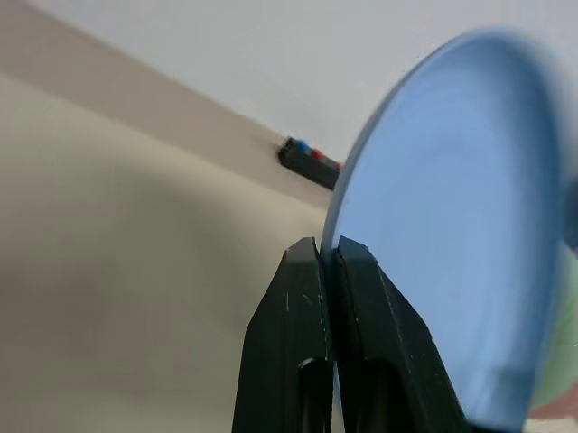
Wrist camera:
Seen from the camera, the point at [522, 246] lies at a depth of 0.202 m.
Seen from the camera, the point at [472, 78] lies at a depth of 0.144 m.
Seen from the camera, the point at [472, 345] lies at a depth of 0.185 m.
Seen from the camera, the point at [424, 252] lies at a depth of 0.151 m.
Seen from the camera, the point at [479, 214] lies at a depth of 0.176 m.
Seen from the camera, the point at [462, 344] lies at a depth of 0.179 m.
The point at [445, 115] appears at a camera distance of 0.142 m.
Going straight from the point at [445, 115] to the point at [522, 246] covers 0.109 m.
